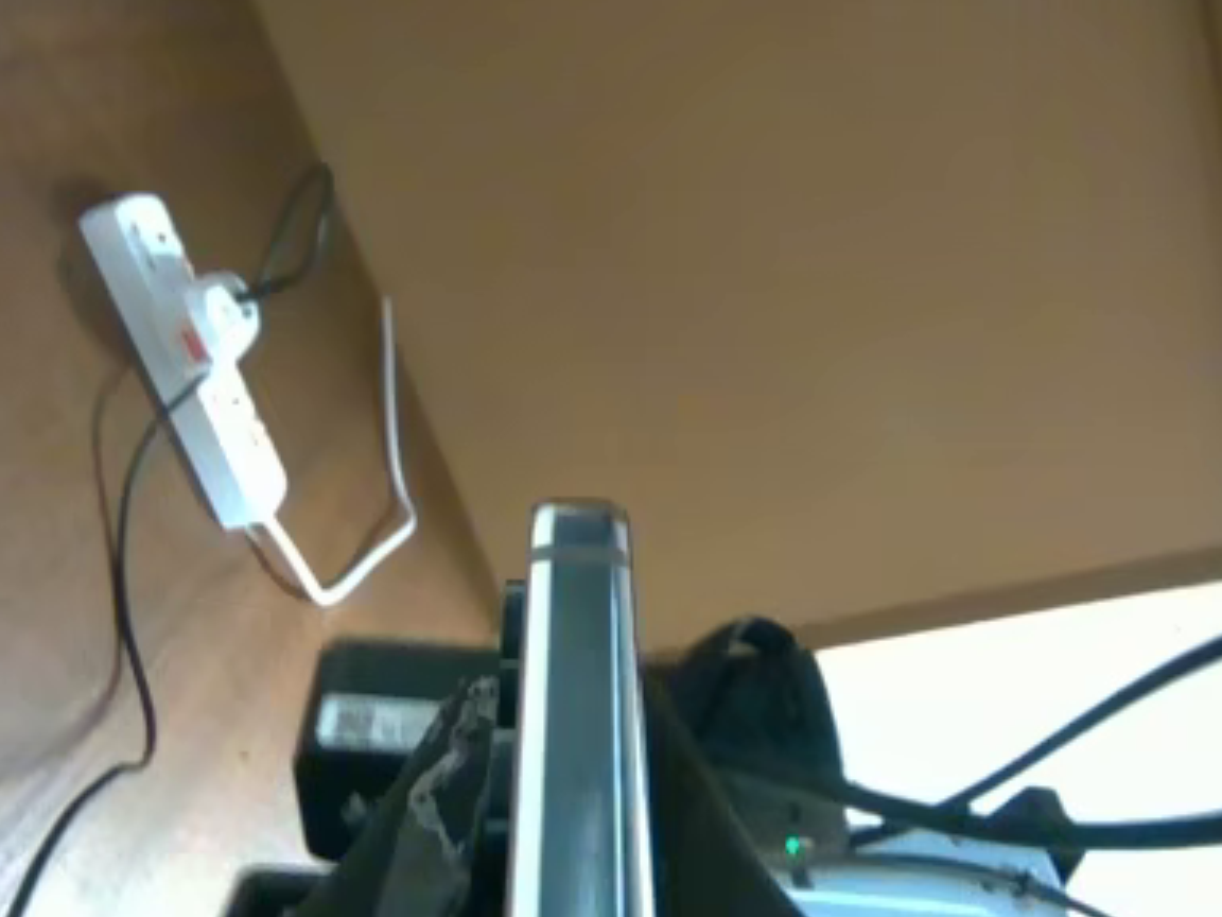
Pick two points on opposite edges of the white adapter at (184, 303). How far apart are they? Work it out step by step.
True size ≈ 20.6 cm
Endpoints: (134, 194), (277, 507)
Size in the image = sqrt((277 - 134)^2 + (507 - 194)^2) = 344 px
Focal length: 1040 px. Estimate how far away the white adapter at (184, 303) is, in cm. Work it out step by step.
Distance from the camera = focal length * true size / size in the image = 1040 * 20.6 / 344 = 62.3 cm
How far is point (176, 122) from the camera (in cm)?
71.7
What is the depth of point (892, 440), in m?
0.990
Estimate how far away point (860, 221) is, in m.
0.926
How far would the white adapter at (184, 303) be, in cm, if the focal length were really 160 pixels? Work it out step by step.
Distance from the camera = focal length * true size / size in the image = 160 * 20.6 / 344 = 9.6 cm
